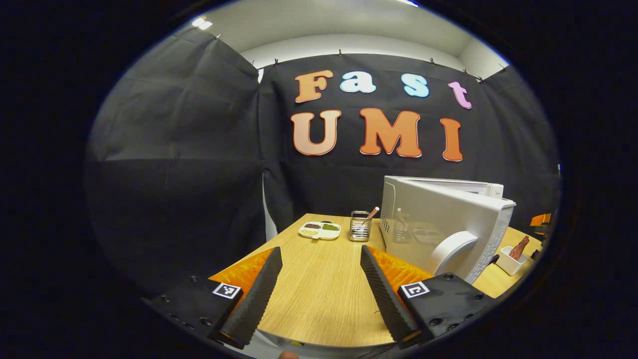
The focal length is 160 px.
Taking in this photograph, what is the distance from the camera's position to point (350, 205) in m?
0.951

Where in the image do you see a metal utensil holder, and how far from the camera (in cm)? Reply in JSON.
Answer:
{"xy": [360, 225], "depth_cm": 55.7}

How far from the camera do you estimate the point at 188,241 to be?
482 mm

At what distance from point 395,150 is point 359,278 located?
2.626ft

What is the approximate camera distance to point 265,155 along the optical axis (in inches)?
40.40

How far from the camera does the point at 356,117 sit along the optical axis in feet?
2.855

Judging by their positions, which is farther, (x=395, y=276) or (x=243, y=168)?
(x=243, y=168)

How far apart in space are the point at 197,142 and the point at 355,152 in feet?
2.768

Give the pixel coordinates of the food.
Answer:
[520,247]

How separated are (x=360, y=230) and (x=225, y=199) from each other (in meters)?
0.666

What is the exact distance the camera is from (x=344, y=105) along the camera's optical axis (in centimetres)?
88.3

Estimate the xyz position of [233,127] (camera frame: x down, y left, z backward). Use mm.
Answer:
(-362, 492, -783)

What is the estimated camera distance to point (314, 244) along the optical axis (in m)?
0.502

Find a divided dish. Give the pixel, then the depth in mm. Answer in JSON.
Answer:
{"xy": [320, 230], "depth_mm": 607}

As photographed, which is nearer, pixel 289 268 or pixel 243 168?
pixel 289 268

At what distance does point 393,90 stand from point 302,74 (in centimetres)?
68.1

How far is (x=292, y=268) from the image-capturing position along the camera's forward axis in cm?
34.2

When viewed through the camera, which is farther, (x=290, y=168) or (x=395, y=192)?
(x=290, y=168)

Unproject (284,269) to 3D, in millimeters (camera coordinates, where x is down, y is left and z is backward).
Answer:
(242, 83, -331)

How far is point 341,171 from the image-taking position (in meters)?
0.931
